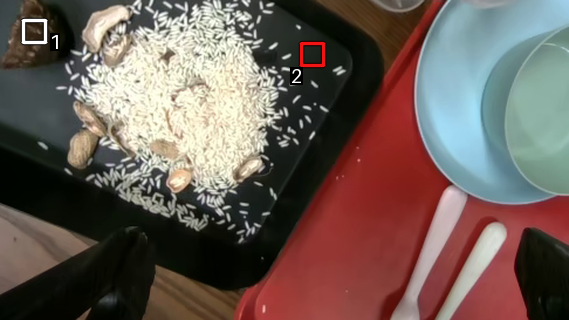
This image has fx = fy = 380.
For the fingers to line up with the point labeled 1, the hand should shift six inches to the left.
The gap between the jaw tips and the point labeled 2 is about seven inches.
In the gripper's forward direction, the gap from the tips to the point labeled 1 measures five inches.
